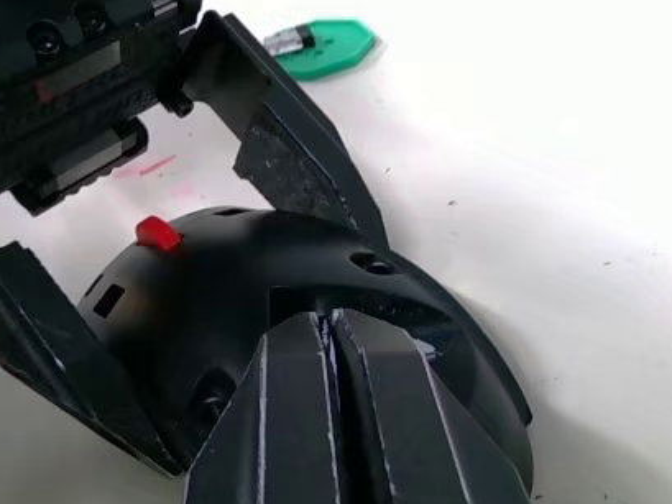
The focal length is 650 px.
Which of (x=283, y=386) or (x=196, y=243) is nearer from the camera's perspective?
(x=283, y=386)

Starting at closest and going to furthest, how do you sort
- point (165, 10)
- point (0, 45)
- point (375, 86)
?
point (0, 45) < point (165, 10) < point (375, 86)

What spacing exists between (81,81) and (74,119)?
0.011m

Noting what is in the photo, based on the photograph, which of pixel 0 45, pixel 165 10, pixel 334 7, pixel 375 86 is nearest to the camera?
pixel 0 45

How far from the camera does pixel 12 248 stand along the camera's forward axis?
11.1 centimetres

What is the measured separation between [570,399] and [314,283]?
0.174 feet

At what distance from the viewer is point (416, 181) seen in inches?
6.98

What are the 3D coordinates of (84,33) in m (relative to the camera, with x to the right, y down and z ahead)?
(-0.049, -0.042, 0.120)

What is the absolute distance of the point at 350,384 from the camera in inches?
2.94

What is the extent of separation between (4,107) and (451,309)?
0.092 m

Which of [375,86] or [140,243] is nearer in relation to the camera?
[140,243]

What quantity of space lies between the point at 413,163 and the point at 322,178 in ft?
0.157

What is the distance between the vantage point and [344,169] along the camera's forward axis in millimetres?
145

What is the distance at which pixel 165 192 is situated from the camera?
19.0cm

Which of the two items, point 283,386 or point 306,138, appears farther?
point 306,138

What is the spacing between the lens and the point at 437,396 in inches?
2.83

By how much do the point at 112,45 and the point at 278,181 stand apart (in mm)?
48

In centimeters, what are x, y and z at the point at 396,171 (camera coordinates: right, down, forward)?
(1.6, -2.2, 18.2)

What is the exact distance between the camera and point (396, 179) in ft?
0.588

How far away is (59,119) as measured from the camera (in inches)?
5.15

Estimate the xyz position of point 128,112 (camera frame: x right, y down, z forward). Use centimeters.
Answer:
(-5.0, -3.3, 15.0)

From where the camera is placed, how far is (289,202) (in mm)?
154

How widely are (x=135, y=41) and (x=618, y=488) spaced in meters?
0.124
